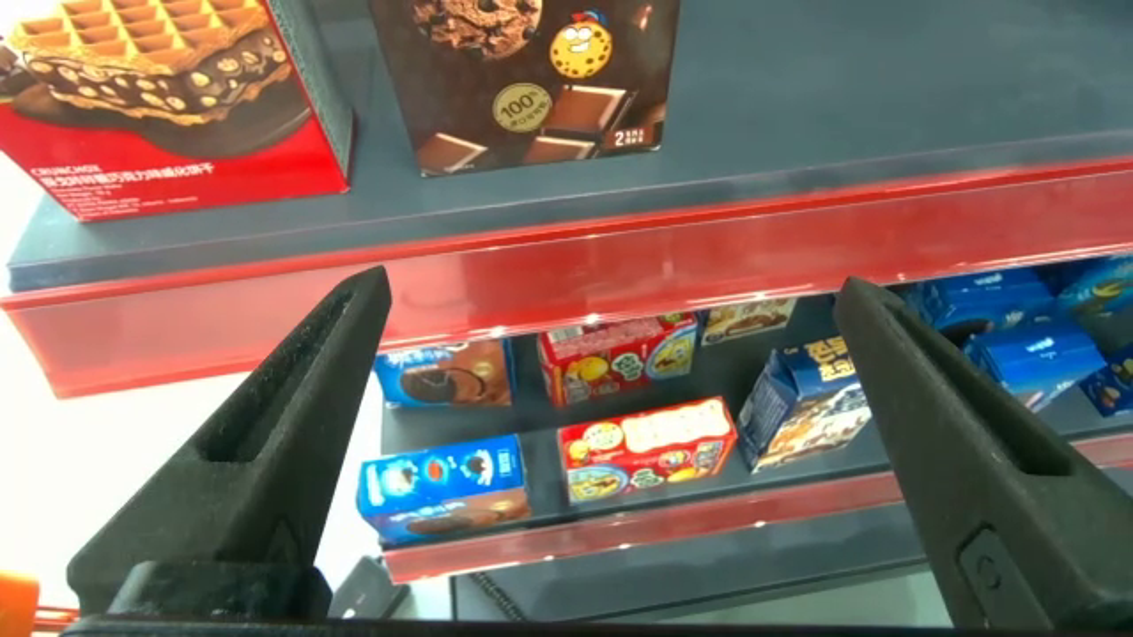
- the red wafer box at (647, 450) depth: 0.47 metres
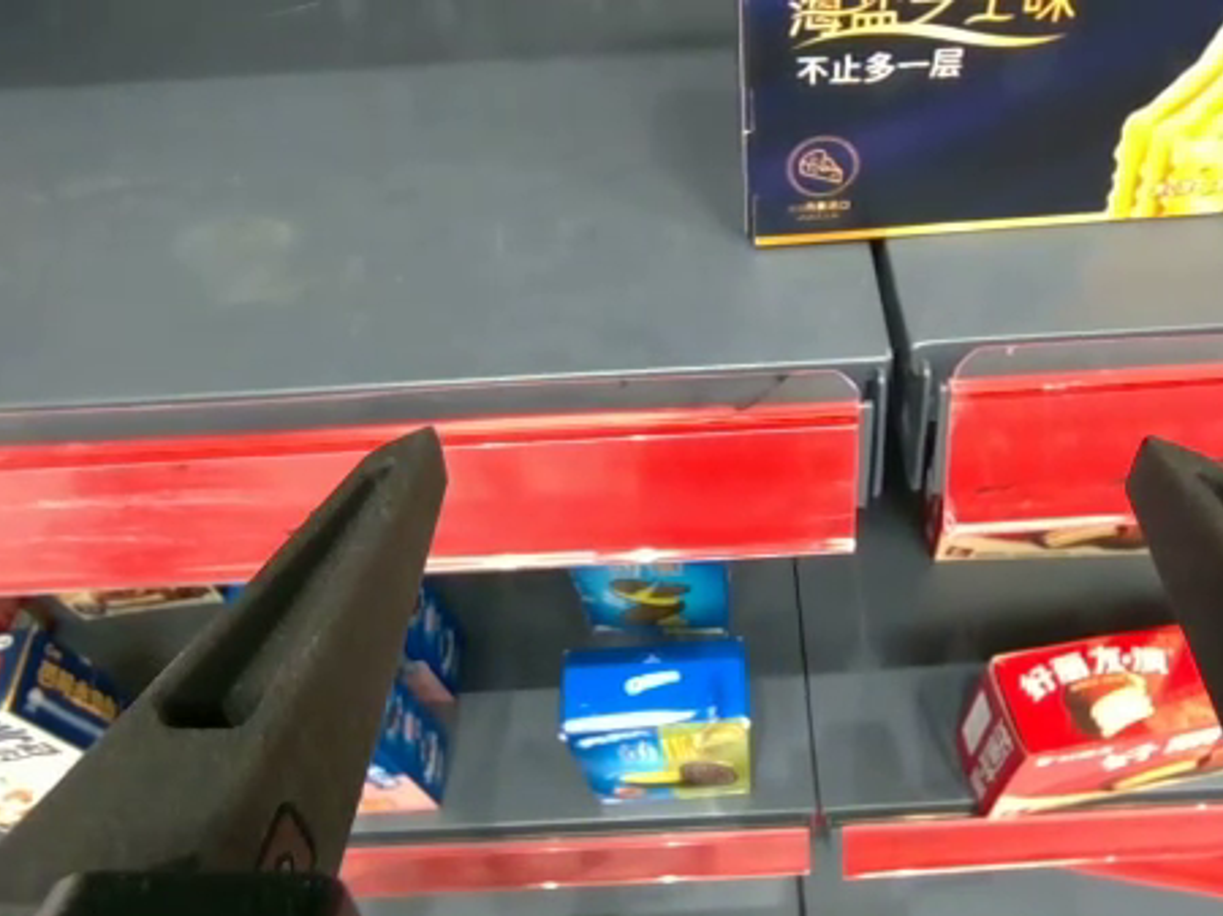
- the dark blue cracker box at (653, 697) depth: 0.45 metres
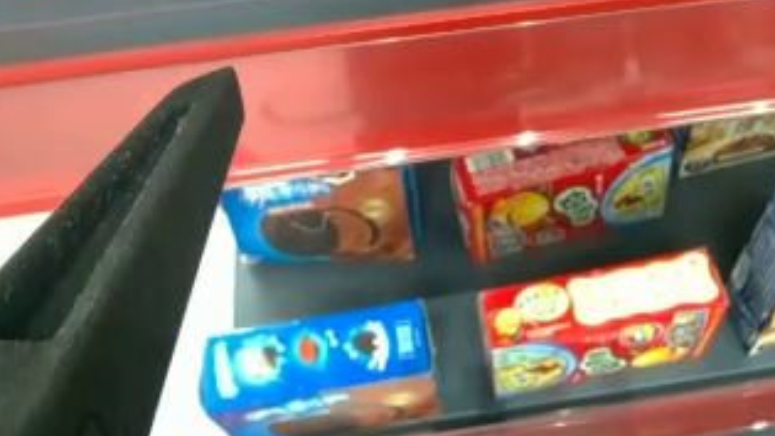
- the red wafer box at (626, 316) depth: 0.48 metres
